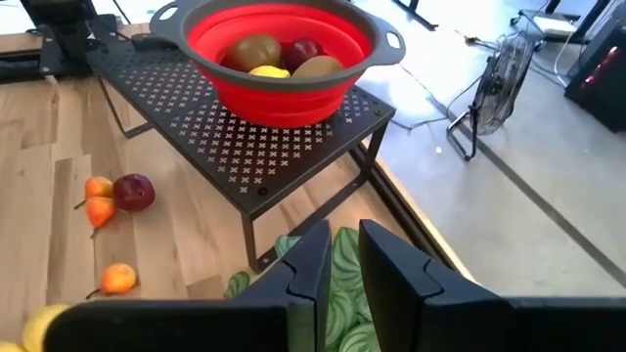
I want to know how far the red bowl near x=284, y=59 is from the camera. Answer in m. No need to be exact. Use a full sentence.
The depth of the red bowl near x=284, y=59 is 0.36 m.
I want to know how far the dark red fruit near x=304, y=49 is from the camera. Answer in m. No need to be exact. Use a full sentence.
The depth of the dark red fruit near x=304, y=49 is 0.35 m.
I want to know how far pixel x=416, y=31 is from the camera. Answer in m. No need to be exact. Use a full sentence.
The depth of pixel x=416, y=31 is 2.83 m.
